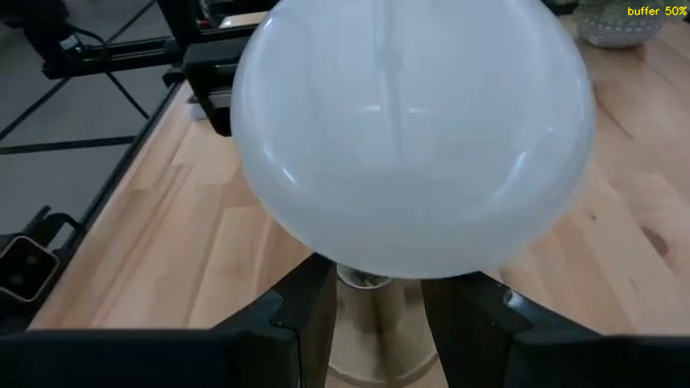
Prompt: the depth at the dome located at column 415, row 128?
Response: around 2.8 inches

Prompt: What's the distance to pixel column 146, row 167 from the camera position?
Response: around 15.7 inches

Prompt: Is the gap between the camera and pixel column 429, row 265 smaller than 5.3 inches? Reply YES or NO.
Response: YES

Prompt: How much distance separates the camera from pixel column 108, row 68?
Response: around 23.9 inches

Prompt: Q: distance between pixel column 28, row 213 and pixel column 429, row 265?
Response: around 80.2 inches

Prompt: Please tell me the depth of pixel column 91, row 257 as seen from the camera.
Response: around 12.5 inches

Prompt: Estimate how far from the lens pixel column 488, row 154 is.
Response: around 2.7 inches

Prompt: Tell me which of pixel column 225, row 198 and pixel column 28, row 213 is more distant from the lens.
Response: pixel column 28, row 213

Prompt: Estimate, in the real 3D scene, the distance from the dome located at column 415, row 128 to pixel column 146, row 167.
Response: around 16.1 inches

